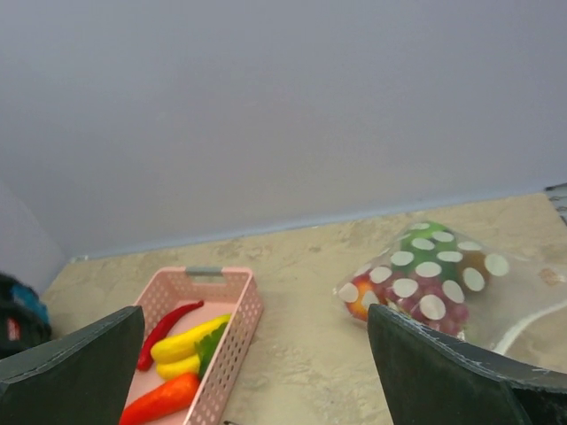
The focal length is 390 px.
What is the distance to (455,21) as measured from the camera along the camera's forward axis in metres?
0.57

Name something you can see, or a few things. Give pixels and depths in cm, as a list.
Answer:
- zip-top bag [425, 282]: 47.5 cm

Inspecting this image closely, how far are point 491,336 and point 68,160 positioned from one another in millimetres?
846

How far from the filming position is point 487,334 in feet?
1.48

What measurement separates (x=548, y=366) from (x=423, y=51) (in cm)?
45.5

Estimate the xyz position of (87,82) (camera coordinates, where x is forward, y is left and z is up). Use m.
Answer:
(0.701, 0.370, 0.245)

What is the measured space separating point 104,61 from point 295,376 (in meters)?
0.62

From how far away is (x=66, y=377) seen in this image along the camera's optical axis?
81mm

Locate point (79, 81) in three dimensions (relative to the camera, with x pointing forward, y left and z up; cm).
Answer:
(70.1, 38.6, 24.9)

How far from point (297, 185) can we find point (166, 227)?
0.34 m

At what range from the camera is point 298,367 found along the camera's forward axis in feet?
1.84

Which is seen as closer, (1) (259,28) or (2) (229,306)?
(1) (259,28)

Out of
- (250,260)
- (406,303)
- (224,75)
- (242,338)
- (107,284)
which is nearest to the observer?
(406,303)

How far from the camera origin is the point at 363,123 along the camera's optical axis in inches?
26.76

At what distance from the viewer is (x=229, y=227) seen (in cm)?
87.7

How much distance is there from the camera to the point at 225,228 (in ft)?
2.89

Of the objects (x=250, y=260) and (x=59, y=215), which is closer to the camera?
(x=250, y=260)

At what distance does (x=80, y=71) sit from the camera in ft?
2.26
